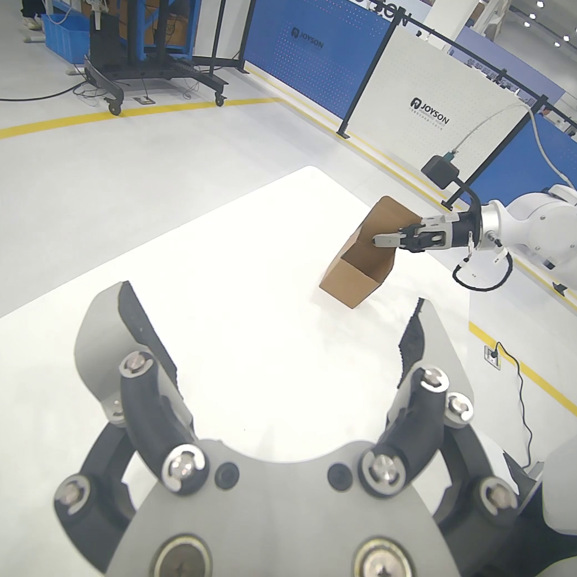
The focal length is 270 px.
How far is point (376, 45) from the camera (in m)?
2.403
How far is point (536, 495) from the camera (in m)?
0.532
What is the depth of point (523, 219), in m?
0.360
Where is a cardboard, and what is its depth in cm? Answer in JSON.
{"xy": [357, 272], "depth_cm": 43.6}
